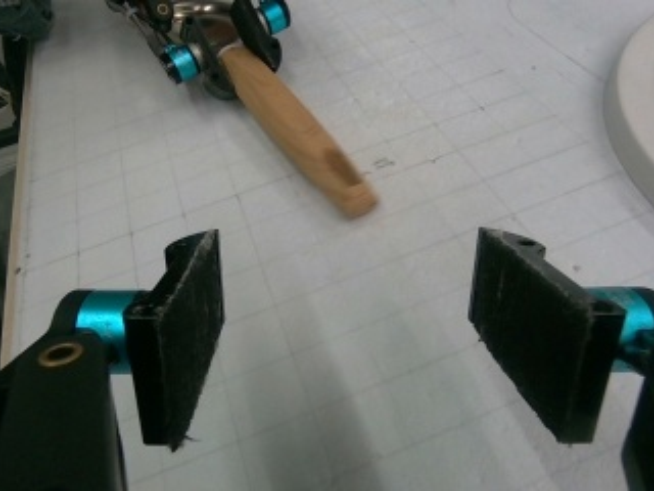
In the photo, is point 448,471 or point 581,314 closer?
point 581,314

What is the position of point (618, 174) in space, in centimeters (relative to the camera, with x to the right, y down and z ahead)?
(11.2, -2.7, 17.6)

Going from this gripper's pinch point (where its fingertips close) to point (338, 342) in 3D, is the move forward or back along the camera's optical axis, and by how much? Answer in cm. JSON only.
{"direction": "forward", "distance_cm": 3.5}

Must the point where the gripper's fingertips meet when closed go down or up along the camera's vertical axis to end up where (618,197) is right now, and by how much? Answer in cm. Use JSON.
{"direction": "up", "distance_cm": 2.4}

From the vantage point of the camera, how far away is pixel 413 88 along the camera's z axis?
22.2cm

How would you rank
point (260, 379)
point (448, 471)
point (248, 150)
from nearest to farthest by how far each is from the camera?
point (448, 471) < point (260, 379) < point (248, 150)

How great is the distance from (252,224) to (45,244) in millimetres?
93

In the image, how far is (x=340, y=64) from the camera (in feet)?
0.79

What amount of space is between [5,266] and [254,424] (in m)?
0.25

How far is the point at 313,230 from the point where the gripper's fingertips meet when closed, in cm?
6.6

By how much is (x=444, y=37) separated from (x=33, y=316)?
0.788 feet

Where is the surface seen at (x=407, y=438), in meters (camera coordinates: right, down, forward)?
(0.023, 0.055, 0.129)

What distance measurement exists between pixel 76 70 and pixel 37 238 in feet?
0.45

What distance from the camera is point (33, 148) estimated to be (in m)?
0.23

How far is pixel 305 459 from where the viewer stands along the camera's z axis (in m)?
0.13

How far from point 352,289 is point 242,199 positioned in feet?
0.21

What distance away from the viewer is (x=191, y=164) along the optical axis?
0.21m

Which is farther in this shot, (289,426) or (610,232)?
(610,232)

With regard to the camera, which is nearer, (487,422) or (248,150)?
(487,422)

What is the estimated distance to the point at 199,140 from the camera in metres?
0.22

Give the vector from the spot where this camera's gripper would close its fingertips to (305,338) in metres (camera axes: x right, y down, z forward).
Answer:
(-0.010, 0.025, 0.037)

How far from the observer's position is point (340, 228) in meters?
0.18

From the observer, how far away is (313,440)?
0.429ft

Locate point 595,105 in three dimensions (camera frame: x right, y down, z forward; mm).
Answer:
(118, -62, 201)

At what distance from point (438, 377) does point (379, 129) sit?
117 mm

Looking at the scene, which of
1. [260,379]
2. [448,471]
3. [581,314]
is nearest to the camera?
[581,314]

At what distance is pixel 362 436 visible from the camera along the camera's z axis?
13.0cm
